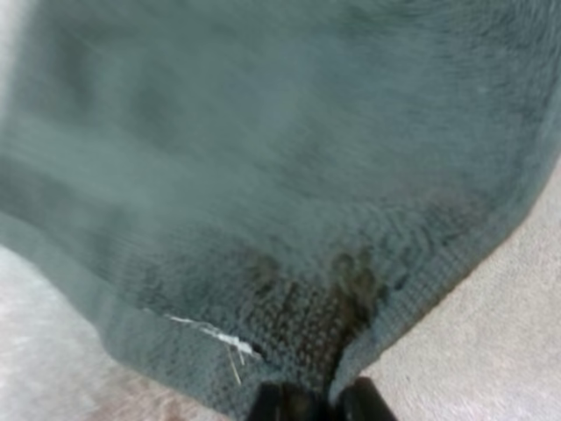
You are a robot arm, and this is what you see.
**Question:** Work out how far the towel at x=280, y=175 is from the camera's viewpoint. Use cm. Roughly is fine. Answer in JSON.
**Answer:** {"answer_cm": 24}

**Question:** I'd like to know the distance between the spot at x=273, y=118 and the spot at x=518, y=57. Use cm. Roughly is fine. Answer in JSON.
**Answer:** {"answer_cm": 11}

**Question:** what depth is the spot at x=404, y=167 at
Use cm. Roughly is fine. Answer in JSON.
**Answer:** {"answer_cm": 24}

